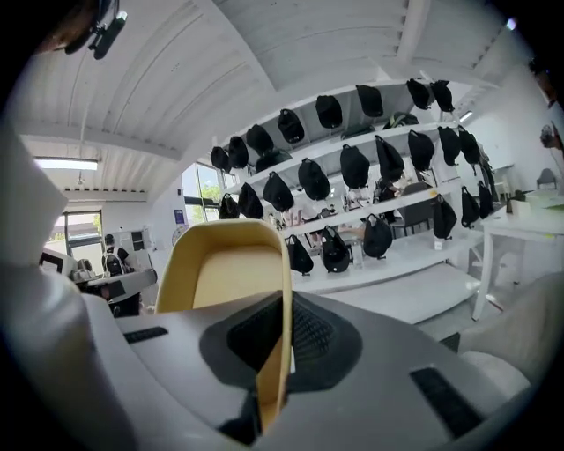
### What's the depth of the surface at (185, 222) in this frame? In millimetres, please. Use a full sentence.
Seen from the camera, the surface at (185, 222) lies at a depth of 3396 millimetres.

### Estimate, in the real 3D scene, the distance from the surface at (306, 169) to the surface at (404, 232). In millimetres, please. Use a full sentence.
The distance from the surface at (306, 169) to the surface at (404, 232) is 1389 millimetres.

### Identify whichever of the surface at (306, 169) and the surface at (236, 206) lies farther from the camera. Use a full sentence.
Checking the surface at (306, 169) against the surface at (236, 206), the farther from the camera turns out to be the surface at (236, 206).

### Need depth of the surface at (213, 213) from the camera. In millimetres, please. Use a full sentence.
The surface at (213, 213) has a depth from the camera of 4815 millimetres.

